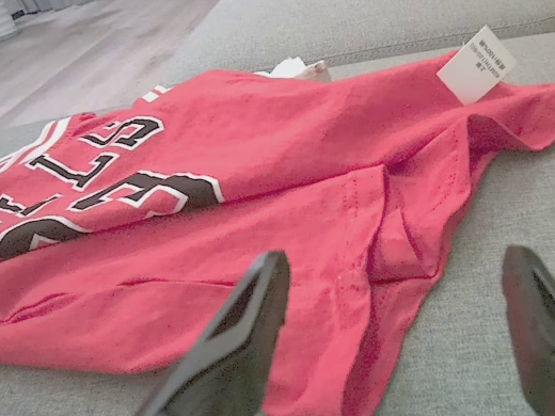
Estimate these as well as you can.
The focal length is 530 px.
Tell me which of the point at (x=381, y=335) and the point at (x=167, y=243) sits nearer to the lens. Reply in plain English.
It's the point at (x=381, y=335).

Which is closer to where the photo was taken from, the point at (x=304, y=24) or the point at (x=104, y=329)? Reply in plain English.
That would be the point at (x=104, y=329).

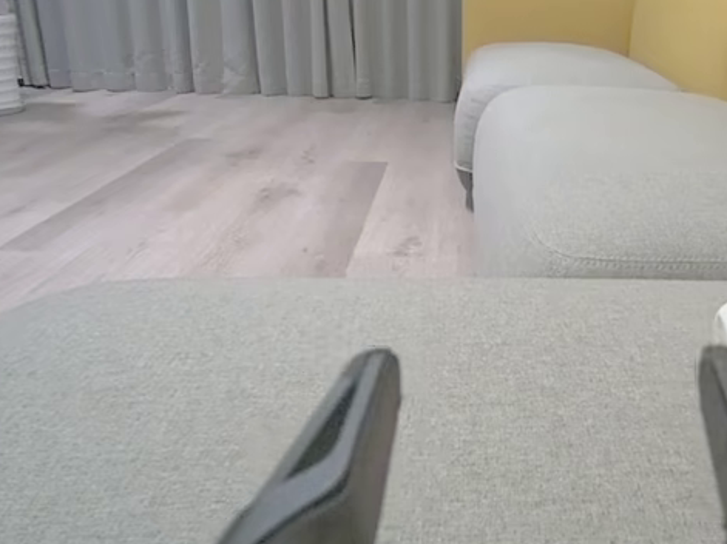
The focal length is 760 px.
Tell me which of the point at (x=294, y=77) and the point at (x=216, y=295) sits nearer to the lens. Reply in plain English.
It's the point at (x=216, y=295).

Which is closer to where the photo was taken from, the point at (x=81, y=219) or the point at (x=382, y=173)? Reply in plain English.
That would be the point at (x=81, y=219).

